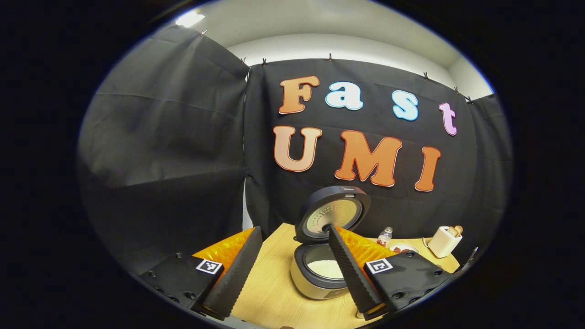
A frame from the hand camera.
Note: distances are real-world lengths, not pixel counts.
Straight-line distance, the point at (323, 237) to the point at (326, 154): 519 mm.
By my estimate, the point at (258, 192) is 1024 mm from the camera.
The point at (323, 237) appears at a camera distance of 420 mm.
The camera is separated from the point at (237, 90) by 857 mm.
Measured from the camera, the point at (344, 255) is 90 mm away.
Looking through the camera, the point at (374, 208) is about 732 mm away.
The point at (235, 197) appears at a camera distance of 925 mm.
